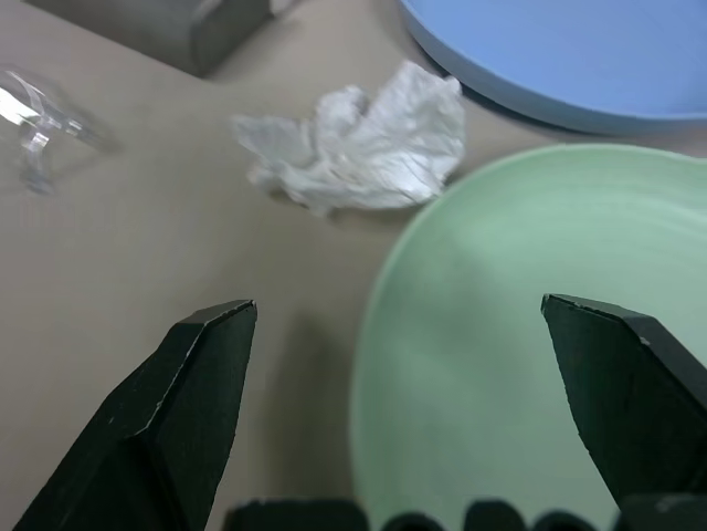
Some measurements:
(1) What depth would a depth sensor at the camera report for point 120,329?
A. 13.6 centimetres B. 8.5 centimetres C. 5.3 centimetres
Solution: A.
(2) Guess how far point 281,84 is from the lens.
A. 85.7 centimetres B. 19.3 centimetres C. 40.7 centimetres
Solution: B.
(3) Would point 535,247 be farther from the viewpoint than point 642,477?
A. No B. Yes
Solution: B.
